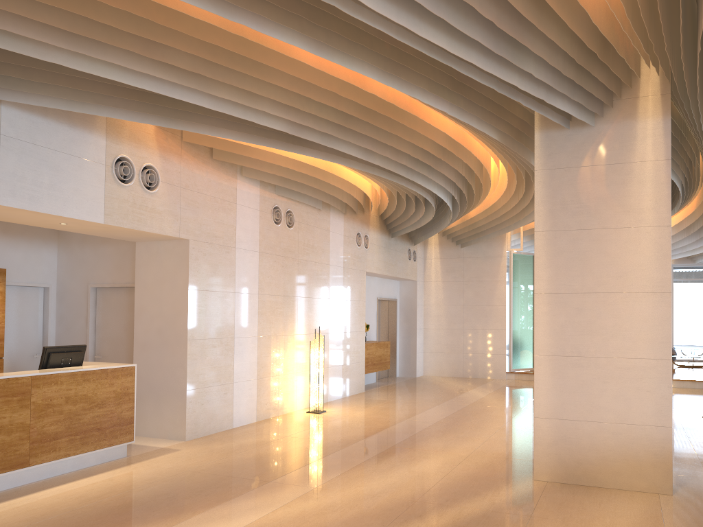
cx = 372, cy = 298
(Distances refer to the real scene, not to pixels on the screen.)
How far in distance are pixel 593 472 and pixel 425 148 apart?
169 inches

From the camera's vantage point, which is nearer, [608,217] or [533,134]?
[608,217]

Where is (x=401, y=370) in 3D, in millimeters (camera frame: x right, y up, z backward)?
(796, -1960, -16506)

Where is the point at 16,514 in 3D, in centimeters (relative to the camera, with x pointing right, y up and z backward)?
(-287, -174, -492)

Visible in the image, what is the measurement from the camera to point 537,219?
20.2 ft

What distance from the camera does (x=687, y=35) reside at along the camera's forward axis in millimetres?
5483

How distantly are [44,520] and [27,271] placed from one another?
4.96 m

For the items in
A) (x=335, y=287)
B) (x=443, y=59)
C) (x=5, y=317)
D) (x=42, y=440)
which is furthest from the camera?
(x=335, y=287)

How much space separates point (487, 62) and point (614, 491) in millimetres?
4022

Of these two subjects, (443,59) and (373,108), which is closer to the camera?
(443,59)

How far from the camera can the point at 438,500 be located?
5392 mm

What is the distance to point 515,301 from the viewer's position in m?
16.2

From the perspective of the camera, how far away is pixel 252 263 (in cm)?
921

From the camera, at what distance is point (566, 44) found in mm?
4844

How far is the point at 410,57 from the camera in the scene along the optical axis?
5.00m

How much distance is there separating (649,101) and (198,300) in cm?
574

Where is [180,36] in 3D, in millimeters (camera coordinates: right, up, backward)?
(-1538, 2102, -4884)

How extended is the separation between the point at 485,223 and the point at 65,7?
10.6 m

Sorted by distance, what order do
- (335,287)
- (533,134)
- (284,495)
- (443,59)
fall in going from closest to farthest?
1. (443,59)
2. (284,495)
3. (533,134)
4. (335,287)

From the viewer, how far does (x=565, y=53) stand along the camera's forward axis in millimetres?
5106

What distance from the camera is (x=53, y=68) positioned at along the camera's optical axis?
535cm

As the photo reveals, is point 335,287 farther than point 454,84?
Yes

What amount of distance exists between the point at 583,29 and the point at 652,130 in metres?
1.45
